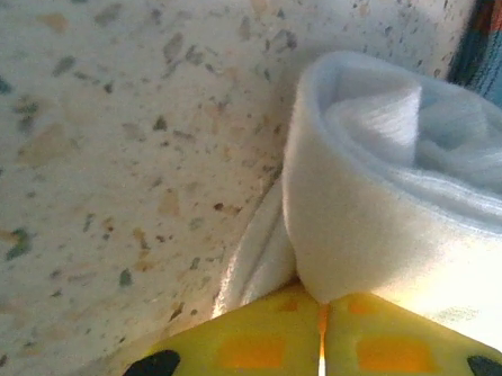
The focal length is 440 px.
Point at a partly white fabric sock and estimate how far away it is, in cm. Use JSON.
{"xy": [421, 203], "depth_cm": 6.4}
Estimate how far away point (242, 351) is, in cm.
6.7
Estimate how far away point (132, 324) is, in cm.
6.6
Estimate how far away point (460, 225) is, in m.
0.065
